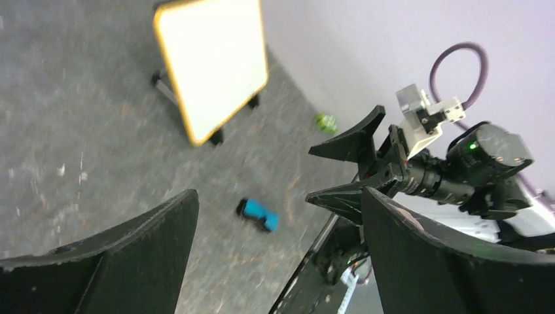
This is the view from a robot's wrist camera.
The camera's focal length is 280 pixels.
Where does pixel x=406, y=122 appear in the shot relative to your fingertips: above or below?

Above.

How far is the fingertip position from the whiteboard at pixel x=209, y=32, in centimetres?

Around 39.8 cm.

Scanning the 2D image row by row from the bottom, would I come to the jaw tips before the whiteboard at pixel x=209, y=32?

Yes.

